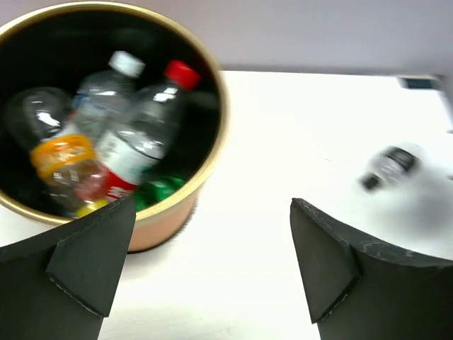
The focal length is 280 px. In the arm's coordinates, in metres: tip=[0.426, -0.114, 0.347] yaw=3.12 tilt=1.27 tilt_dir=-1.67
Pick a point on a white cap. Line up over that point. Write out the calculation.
White cap: at (123, 61)
Going straight down, the gripper lands at: (171, 255)
Gap right in the picture ≈ -0.082 m
Gap up in the picture ≈ 0.197 m
Picture right, in the arm's axes = (cos(yaw), sin(yaw)) = (cos(3.12), sin(3.12)) = (-1.000, 0.022)
Picture up, in the arm's axes = (-sin(yaw), cos(yaw)) = (-0.022, -1.000)
Move = gap right × picture right + gap up × picture up = -0.082 × (-1.000, 0.022) + 0.197 × (-0.022, -1.000) = (0.078, -0.199) m
Goal = tip + move = (0.426, -0.114) + (0.078, -0.199) = (0.504, -0.313) m
Length of the move = √(0.078² + (-0.199)²) = 0.214 m
Lined up already (within 0.02 m)? 0.214 ≥ 0.02, so no
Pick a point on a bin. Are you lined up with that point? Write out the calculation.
Bin: at (52, 46)
Going straight down, the gripper lands at: (171, 255)
Gap right in the picture ≈ -0.146 m
Gap up in the picture ≈ 0.180 m
Picture right, in the arm's axes = (cos(yaw), sin(yaw)) = (cos(3.12), sin(3.12)) = (-1.000, 0.022)
Picture up, in the arm's axes = (-sin(yaw), cos(yaw)) = (-0.022, -1.000)
Move = gap right × picture right + gap up × picture up = -0.146 × (-1.000, 0.022) + 0.180 × (-0.022, -1.000) = (0.142, -0.183) m
Goal = tip + move = (0.426, -0.114) + (0.142, -0.183) = (0.568, -0.297) m
Length of the move = √(0.142² + (-0.183)²) = 0.232 m
Lined up (within 0.02 m)? 0.232 ≥ 0.02, so no
